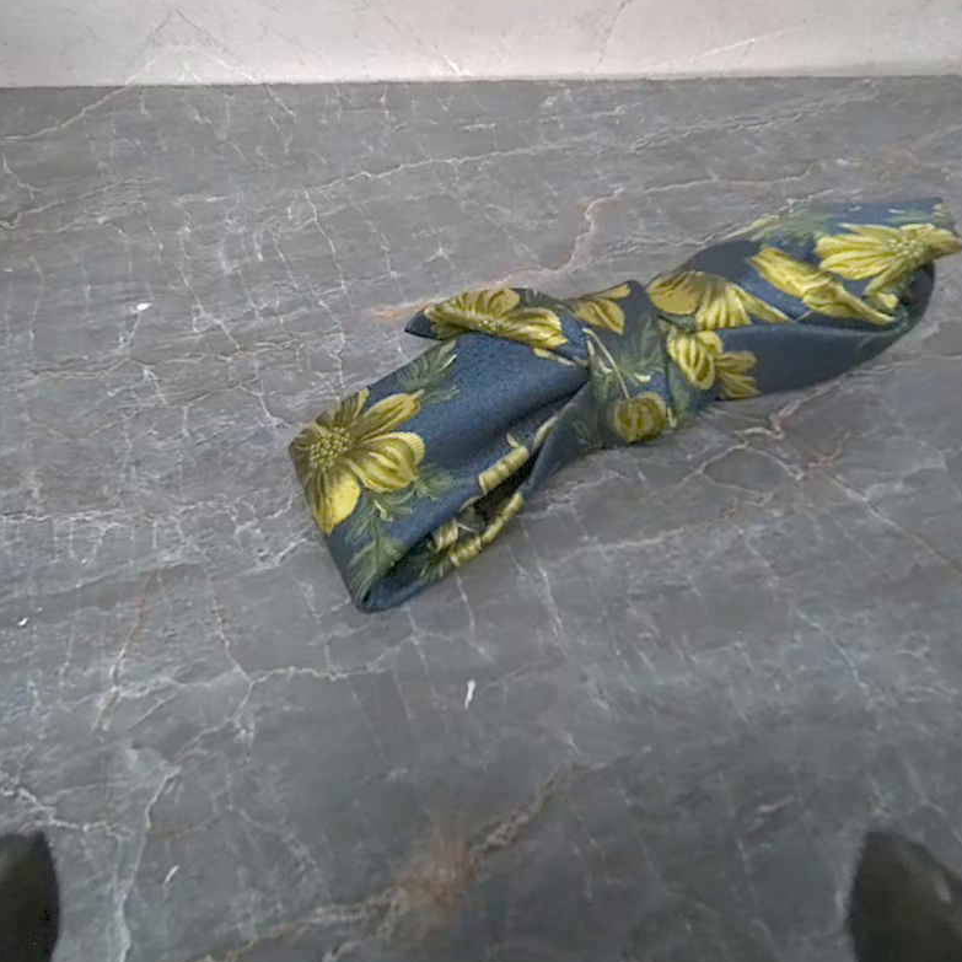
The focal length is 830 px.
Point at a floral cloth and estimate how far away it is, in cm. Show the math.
Location: (546, 381)
Endpoints: (311, 508), (895, 204)
Apparent size = √((895 − 311)² + (508 − 204)²) = 658 px
True size ≈ 18.3 cm
Depth = focal length × true size / apparent size = 830 × 18.3 / 658 = 23.1 cm
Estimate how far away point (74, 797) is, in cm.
17.7
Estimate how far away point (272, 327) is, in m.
0.28
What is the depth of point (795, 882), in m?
0.16
